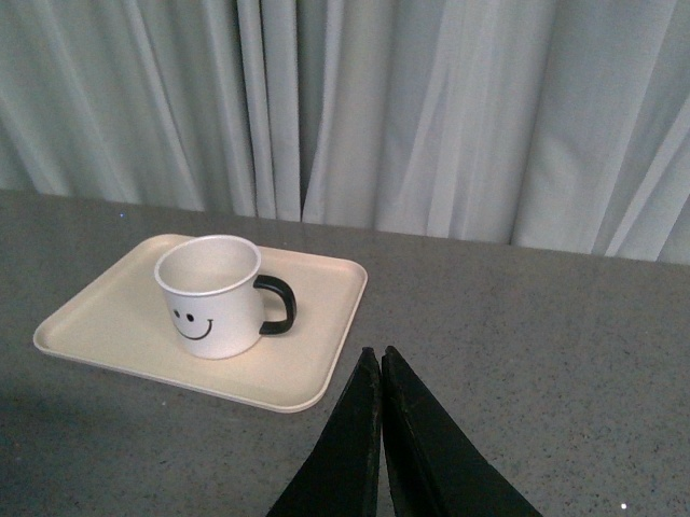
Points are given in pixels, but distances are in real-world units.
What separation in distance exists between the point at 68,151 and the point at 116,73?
19.0cm

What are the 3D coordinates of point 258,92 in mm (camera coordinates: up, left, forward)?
(212, 108, 528)

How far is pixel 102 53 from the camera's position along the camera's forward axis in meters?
0.571

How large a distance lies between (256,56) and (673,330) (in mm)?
546

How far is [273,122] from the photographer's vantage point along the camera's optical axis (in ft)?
1.818

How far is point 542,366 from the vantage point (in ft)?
1.297

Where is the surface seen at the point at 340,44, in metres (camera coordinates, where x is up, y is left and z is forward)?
(0.242, 0.006, 0.471)

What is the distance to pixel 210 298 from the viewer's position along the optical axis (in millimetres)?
348

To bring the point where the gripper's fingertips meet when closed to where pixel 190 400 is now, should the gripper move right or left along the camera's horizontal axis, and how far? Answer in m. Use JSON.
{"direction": "left", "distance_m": 0.140}

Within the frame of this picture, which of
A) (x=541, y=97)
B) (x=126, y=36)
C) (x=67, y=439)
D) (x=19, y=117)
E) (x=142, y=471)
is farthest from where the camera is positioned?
(x=19, y=117)

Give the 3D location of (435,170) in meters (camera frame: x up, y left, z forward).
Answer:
(0.114, -0.110, 0.526)

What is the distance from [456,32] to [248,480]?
17.47 inches

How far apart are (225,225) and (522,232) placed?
41.4 centimetres

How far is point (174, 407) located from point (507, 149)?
0.459 metres

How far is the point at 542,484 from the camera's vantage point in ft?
0.988

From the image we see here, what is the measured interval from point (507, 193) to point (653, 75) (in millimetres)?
192

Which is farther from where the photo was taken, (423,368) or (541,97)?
(541,97)

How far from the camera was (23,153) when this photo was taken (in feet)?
2.267

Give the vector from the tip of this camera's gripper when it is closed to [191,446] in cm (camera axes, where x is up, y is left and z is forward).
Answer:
(-11.8, 12.6, 22.7)

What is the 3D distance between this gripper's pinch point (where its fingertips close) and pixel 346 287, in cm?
40.1

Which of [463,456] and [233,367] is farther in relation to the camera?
[233,367]

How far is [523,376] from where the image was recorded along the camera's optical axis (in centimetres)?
38.5

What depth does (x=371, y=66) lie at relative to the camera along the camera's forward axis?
1.612 feet

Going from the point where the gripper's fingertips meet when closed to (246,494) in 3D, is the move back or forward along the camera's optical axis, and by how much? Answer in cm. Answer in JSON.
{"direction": "forward", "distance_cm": 19.6}

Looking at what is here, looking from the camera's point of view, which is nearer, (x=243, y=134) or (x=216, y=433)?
(x=216, y=433)

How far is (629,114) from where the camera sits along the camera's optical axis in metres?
0.423

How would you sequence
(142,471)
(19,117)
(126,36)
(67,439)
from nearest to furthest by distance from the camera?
(142,471) → (67,439) → (126,36) → (19,117)
